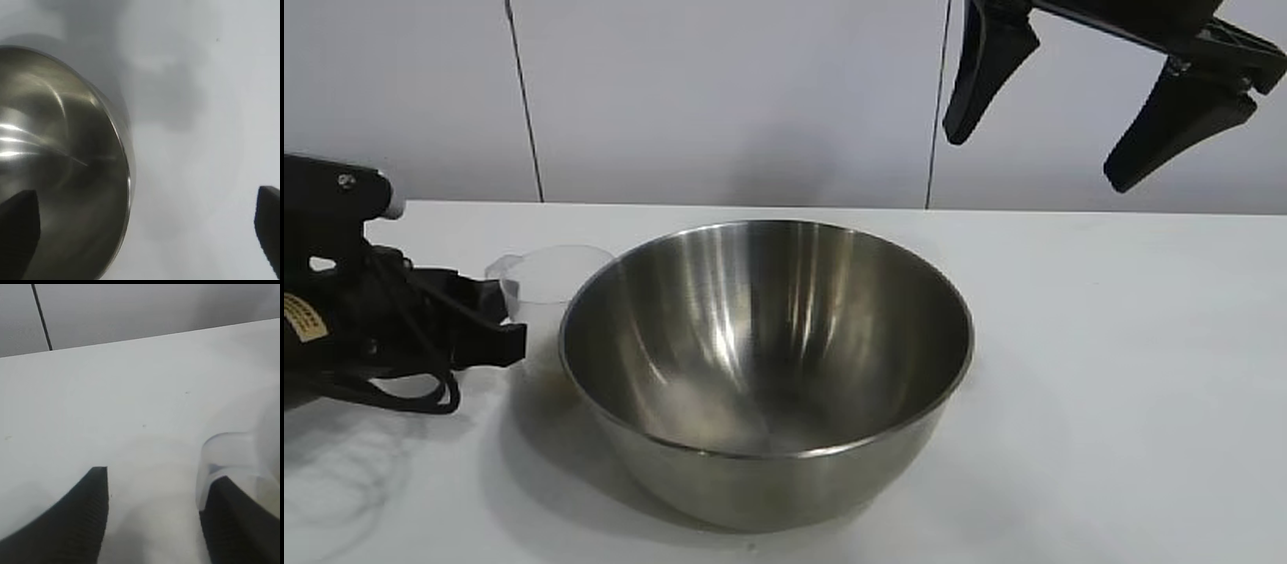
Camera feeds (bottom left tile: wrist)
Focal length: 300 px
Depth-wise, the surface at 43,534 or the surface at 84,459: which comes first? It's the surface at 43,534.
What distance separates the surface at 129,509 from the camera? Approximately 18.1 centimeters.
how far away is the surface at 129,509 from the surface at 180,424 They're about 8.1 centimeters apart.
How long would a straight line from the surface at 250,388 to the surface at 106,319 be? I'd say 19.6 centimeters.
